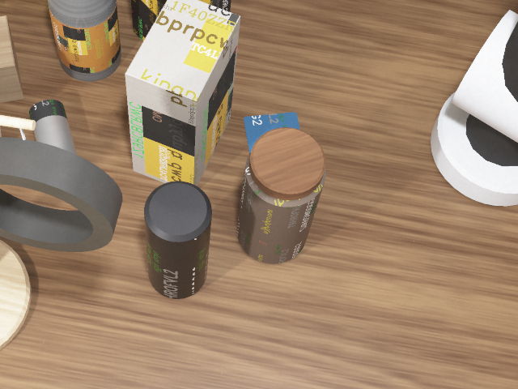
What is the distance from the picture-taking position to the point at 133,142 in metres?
0.83

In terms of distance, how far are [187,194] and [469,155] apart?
0.30 m

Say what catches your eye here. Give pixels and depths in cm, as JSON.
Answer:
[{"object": "battery", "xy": [52, 125], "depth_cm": 85.8}, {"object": "jar", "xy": [280, 194], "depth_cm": 72.5}]

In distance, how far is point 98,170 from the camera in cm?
53.7

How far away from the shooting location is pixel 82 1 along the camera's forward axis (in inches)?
32.38

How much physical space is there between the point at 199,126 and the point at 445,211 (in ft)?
0.87

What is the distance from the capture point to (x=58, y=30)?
0.86m

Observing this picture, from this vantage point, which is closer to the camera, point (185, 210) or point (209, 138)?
point (185, 210)

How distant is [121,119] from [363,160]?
0.24m

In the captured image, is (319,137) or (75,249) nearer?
(75,249)

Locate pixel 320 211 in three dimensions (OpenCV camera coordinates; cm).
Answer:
(5.9, 1.6, 87.8)

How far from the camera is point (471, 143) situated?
0.88m

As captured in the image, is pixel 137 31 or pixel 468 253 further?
pixel 137 31

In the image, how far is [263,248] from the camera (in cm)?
81.6

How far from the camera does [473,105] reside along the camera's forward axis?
2.653 ft

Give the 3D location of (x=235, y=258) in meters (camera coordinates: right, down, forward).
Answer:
(-0.022, 0.059, 0.849)

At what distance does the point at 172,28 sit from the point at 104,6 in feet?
0.36

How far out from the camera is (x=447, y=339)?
830mm
